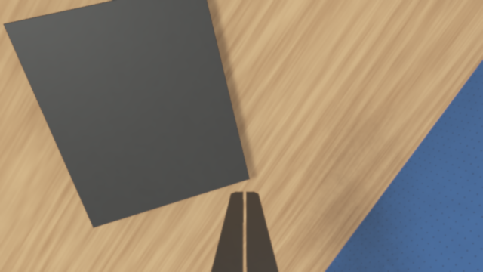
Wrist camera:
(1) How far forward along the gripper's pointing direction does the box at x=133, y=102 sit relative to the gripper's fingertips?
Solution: ~0.185 m
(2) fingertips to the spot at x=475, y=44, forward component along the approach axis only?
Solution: ~0.316 m
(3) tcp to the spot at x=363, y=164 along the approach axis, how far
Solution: ~0.228 m
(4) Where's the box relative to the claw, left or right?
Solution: left
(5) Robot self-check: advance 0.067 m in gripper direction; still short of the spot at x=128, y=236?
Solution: yes
